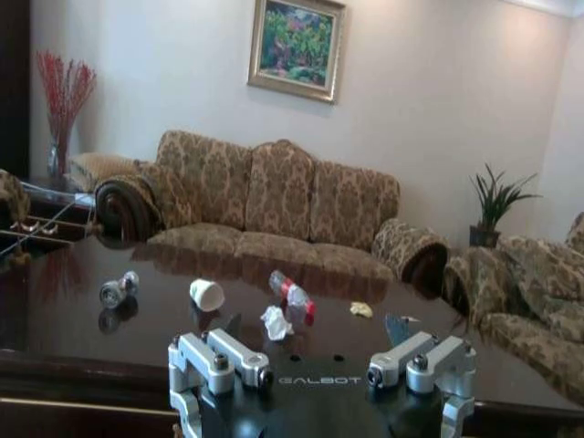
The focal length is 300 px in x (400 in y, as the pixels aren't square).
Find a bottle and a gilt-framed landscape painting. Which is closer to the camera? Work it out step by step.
Bottle: at (285, 287), depth ≈ 109.7 cm
Gilt-framed landscape painting: at (297, 32), depth ≈ 268.9 cm
Compare the depths: 109.7 < 268.9
Answer: bottle
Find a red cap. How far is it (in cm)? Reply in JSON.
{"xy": [311, 307], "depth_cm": 103.4}
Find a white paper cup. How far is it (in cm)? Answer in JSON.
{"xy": [205, 292], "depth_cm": 90.9}
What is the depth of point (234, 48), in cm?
266.7
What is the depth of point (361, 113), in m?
2.828
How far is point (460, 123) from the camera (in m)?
2.916
